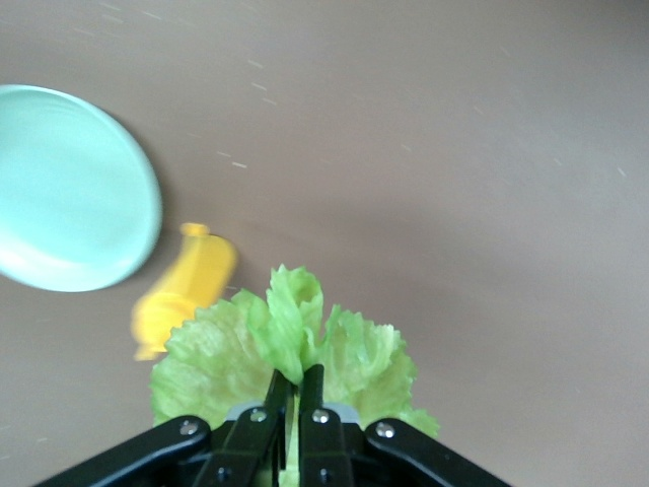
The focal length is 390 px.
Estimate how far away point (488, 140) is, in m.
0.393
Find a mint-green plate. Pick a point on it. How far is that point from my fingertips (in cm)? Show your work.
Where the fingertips would meet: pixel (301, 388), depth ~ 16.4 cm
Mint-green plate: pixel (82, 203), depth ~ 39.5 cm
Forward = object depth - fingertip depth = 39.5 - 16.4 = 23.1 cm
Right of the fingertips ~ -23.7 cm
Down from the fingertips ~ -10.2 cm
Distance = sqrt(forward**2 + right**2 + down**2) = sqrt(23.1**2 + (-23.7)**2 + (-10.2)**2) = 34.6 cm
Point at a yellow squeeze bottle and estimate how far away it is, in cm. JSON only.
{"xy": [195, 281], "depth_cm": 31.2}
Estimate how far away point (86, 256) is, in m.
0.412
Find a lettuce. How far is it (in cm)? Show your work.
Location: (224, 355)
Opposite edges: (167, 343), (405, 352)
Apparent span = sqrt((405 - 167)**2 + (352 - 343)**2) = 238 px
Physical span ~ 10.7 cm
Depth = focal length * physical span / apparent span = 390 * 10.7 / 238 = 17.5 cm
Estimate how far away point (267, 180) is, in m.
0.398
